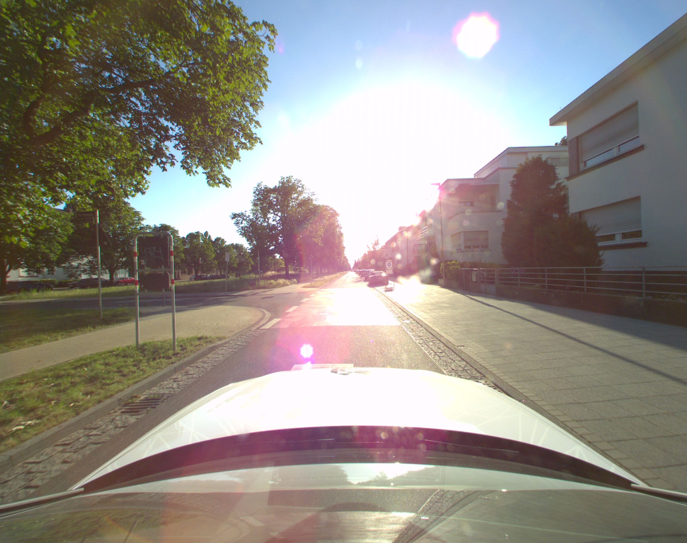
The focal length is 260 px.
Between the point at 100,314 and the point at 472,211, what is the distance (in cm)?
2630

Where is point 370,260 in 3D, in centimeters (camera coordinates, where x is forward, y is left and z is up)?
(7270, -618, 272)

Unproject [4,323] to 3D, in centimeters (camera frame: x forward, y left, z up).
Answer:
(705, 944, -143)

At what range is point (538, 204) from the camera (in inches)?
622

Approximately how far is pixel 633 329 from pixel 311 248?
48058mm

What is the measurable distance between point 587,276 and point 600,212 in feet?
10.8

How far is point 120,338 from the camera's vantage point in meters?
5.92

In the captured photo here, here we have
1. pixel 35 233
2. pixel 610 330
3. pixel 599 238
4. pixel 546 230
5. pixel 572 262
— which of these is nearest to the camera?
pixel 610 330

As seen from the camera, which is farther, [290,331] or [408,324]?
[408,324]

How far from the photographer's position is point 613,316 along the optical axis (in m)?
6.10

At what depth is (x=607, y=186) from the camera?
9395mm

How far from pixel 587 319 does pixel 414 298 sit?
703 cm

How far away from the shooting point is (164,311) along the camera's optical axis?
10650 millimetres

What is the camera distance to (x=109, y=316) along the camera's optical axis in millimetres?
8251

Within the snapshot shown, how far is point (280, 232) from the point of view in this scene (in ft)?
103

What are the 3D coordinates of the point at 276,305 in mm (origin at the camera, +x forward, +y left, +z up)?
(12367, 3472, -1667)

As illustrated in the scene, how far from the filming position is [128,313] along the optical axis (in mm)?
9285

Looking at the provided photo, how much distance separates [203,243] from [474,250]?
5453 cm

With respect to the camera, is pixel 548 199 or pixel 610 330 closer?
pixel 610 330

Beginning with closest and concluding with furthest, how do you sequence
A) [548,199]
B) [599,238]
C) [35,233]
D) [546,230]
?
[35,233]
[546,230]
[599,238]
[548,199]

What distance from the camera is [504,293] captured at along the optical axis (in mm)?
10851

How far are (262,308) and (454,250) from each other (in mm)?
19020

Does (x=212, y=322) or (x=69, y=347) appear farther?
(x=212, y=322)
